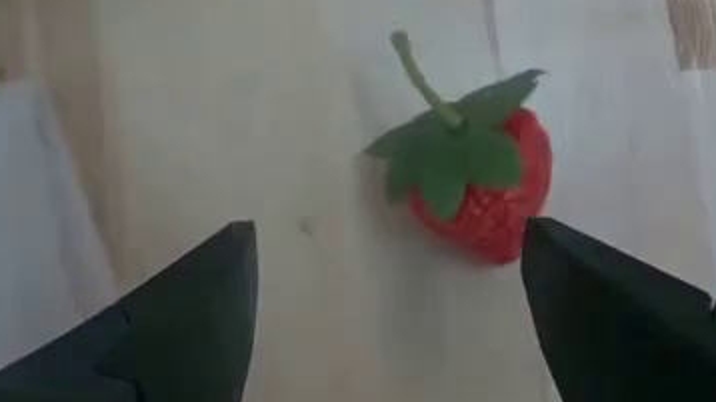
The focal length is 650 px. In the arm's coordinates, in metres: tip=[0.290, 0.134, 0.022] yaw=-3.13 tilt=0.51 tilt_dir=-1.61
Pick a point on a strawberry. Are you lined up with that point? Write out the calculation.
Strawberry: pixel (475, 177)
Going straight down, the gripper lands at: (372, 239)
Gap right in the picture ≈ 0.020 m
Gap up in the picture ≈ 0.014 m
Picture right, in the arm's axes = (cos(yaw), sin(yaw)) = (cos(-3.13), sin(-3.13)) = (-1.000, -0.012)
Picture up, in the arm's axes = (-sin(yaw), cos(yaw)) = (0.012, -1.000)
Move = gap right · picture right + gap up · picture up = 0.020 · (-1.000, -0.012) + 0.014 · (0.012, -1.000) = (-0.020, -0.014) m
Target = tip + move = (0.290, 0.134) + (-0.020, -0.014) = (0.270, 0.120) m
Length of the move = √((-0.020)² + (-0.014)²) = 0.024 m
Lined up (within 0.02 m)? 0.024 ≥ 0.02, so no
